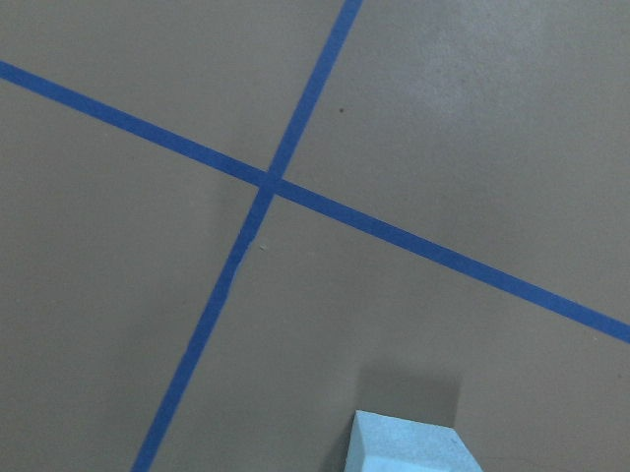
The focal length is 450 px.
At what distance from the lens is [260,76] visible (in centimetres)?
27.3

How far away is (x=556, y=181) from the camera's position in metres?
0.269

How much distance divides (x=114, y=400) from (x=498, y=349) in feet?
0.767

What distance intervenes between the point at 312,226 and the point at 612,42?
0.686 ft

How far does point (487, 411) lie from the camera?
0.889 ft

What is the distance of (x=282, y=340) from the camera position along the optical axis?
273mm

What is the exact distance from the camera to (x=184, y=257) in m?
0.275

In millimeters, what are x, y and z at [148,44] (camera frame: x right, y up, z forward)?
(-101, 115, 275)

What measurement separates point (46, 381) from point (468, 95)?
308mm

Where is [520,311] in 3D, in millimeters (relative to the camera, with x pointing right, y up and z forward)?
(122, -46, 270)

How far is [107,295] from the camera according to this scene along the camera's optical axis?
27.6cm

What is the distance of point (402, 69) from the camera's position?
27.1 centimetres

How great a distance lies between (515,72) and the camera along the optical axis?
270mm

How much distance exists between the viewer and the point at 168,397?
0.902ft

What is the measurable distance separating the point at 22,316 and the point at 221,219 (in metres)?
0.137

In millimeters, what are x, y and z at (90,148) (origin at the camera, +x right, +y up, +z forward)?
(-137, 52, 276)

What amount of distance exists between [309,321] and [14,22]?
0.258 meters

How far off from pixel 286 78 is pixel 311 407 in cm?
19.9
